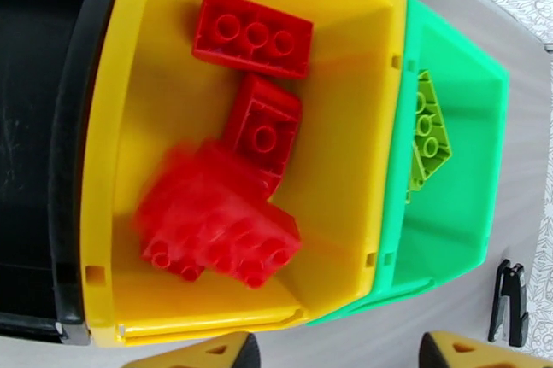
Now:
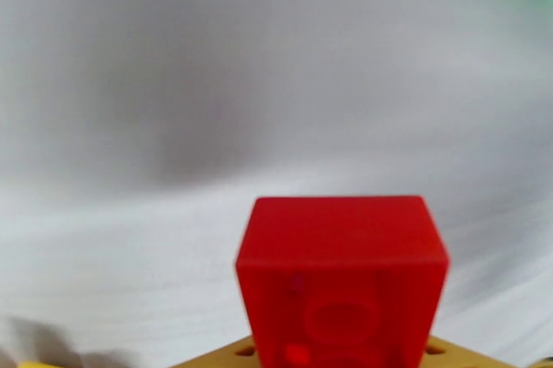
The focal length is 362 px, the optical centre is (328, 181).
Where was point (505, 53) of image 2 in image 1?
[317, 338]
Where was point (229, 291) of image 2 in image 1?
out of view
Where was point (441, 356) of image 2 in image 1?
on the gripper
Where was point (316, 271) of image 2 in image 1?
moved
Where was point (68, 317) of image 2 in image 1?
out of view
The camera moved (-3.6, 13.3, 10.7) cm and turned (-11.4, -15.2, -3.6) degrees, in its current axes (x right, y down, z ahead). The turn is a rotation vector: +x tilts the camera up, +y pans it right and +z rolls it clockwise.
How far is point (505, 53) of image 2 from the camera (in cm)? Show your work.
Same point in image 1: (317, 338)
Lens distortion: too large to triangulate
Depth by eye ≈ 15.8 cm
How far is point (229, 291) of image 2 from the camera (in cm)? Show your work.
Same point in image 1: out of view, so can't triangulate
Depth by eye ≈ 13.9 cm
